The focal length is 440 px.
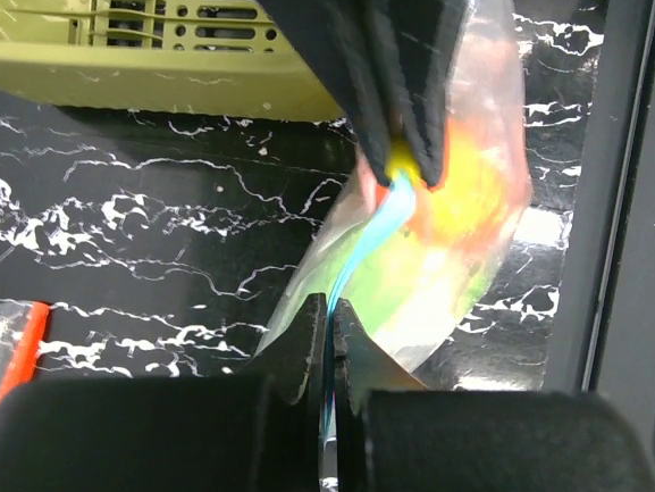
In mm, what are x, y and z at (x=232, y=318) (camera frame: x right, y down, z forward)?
(-81, 62, 379)

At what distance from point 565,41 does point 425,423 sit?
40.0cm

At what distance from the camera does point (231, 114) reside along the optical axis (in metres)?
0.351

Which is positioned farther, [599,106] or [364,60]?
[599,106]

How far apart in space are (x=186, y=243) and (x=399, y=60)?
1.075 feet

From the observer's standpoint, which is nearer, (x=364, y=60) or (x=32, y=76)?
(x=364, y=60)

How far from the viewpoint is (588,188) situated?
0.347 meters

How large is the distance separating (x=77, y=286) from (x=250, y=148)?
199 mm

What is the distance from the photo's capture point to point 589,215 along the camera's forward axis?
34.7 centimetres

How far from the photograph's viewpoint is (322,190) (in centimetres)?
37.1

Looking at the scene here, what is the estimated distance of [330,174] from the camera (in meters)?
0.370

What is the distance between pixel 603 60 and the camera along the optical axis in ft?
1.139

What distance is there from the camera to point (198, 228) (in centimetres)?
38.4

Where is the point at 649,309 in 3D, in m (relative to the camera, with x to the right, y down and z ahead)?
(0.251, 0.050, 0.334)

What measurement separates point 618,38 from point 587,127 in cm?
7.5

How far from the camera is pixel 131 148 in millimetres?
393

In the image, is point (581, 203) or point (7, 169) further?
point (7, 169)

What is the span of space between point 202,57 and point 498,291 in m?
0.273

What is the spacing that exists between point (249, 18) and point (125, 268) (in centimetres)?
23.6

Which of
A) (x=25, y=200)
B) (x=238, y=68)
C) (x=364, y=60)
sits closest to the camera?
(x=364, y=60)

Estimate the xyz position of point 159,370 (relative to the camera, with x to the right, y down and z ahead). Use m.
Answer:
(-0.147, 0.109, 0.387)

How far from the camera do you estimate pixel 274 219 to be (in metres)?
0.376

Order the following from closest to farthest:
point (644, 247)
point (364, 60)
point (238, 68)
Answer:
1. point (364, 60)
2. point (238, 68)
3. point (644, 247)
